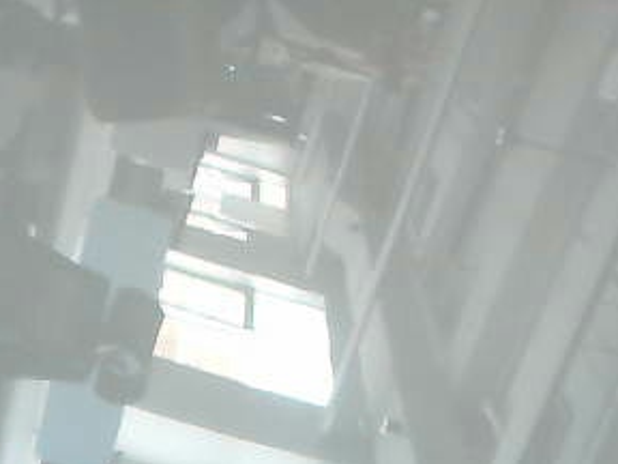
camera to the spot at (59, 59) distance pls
33.6 centimeters
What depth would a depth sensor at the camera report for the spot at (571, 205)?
35.9 centimeters
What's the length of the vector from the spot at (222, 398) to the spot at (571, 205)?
15.5 centimeters
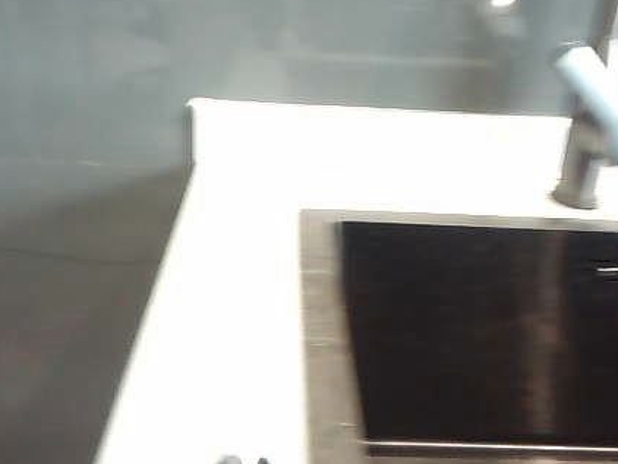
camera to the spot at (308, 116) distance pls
61.1 centimeters
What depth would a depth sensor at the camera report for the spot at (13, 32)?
58.2 centimeters
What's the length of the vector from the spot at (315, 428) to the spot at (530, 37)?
45.5 centimeters
